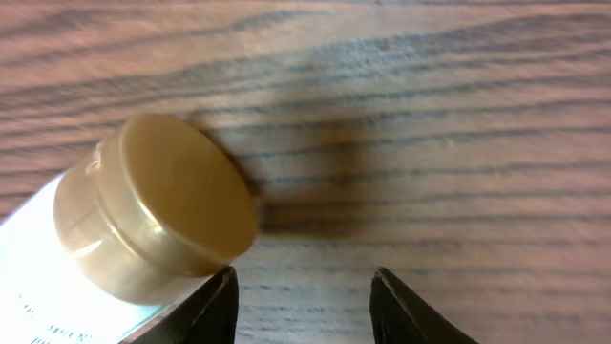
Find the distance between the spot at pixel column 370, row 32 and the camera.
10.3cm
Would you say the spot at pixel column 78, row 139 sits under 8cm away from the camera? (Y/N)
N
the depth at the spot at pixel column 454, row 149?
10.5cm
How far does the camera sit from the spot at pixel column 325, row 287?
11.6cm
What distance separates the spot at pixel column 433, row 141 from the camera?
10.5cm
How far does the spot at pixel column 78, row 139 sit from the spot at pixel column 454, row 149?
13.8cm
